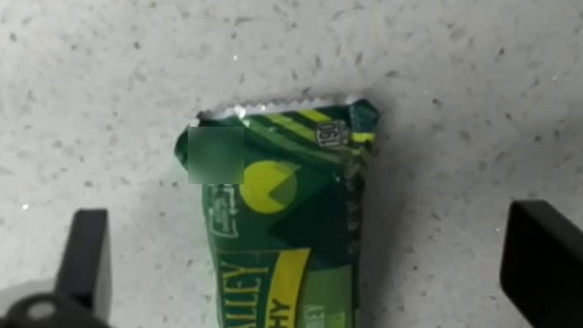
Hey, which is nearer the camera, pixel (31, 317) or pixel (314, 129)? pixel (31, 317)
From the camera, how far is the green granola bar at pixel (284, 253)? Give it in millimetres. 190 mm
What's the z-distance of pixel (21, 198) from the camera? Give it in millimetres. 201 mm
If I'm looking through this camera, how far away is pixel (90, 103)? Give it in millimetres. 194 mm
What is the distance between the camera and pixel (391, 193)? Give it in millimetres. 218 mm
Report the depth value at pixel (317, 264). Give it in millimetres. 193 mm
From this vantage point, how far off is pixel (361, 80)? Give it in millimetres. 203 mm
